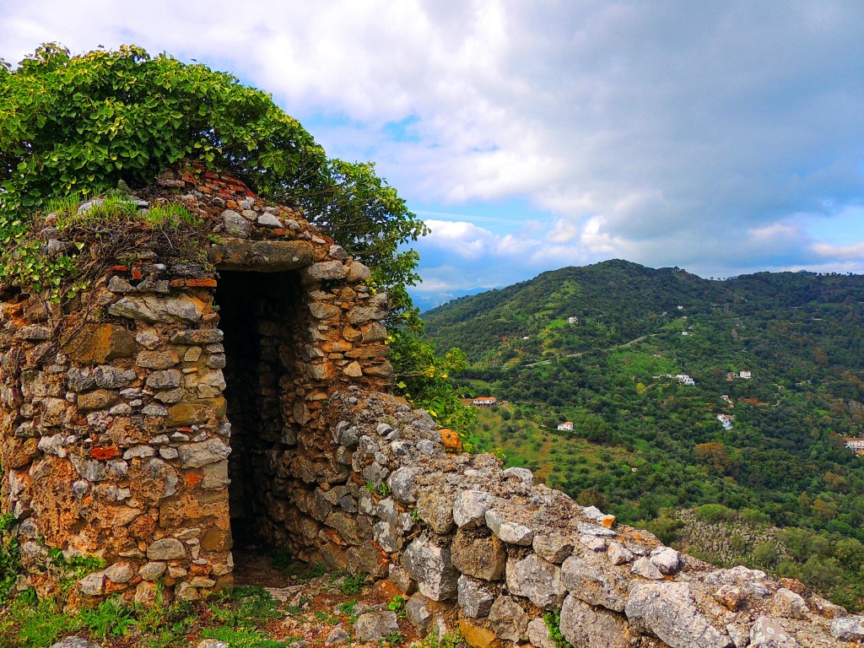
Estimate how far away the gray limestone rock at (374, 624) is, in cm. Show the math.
Endpoints: (354, 625), (399, 626)
Physical size: about 36.4 cm
Size in pixels = sqrt((399 - 354)^2 + (626 - 625)^2) = 45 px
Focal length: about 510 px
Depth = focal length * physical size / size in pixels = 510 * 36.4 / 45 = 412.5 cm
